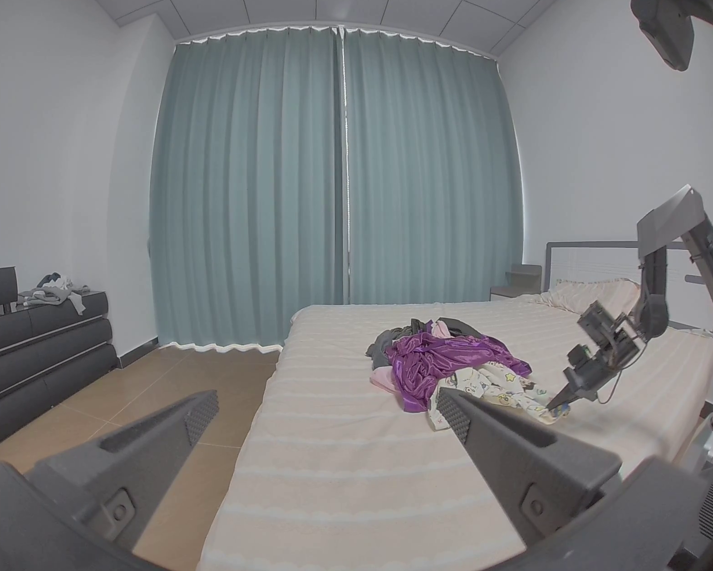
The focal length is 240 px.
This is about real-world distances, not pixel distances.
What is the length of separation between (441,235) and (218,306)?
186.5 cm

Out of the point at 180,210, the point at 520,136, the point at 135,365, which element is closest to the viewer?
the point at 135,365

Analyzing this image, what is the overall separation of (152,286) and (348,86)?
7.545ft

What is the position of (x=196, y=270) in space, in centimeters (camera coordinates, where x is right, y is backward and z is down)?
(-123.0, -156.1, -11.1)

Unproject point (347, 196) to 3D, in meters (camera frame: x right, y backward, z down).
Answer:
(-0.055, -1.653, -0.655)

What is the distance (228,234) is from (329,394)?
1.51 meters

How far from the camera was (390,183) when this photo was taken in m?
1.71

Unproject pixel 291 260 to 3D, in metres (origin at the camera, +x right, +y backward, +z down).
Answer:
(-0.480, -1.679, -0.181)

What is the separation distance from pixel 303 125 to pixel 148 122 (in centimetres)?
130.8

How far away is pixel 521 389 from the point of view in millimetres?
457

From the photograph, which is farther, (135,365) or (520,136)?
(520,136)

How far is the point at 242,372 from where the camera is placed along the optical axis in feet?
4.62

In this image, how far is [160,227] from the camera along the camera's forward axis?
4.722 feet

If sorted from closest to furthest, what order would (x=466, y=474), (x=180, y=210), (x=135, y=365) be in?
1. (x=466, y=474)
2. (x=135, y=365)
3. (x=180, y=210)

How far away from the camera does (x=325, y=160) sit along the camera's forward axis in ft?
5.25

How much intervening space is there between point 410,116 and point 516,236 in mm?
1442

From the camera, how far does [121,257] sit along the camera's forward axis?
1146 mm

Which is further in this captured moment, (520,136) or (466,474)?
(520,136)

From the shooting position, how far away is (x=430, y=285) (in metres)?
1.88

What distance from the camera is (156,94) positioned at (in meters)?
1.16

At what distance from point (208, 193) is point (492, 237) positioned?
7.849 feet

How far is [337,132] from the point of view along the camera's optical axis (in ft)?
5.18
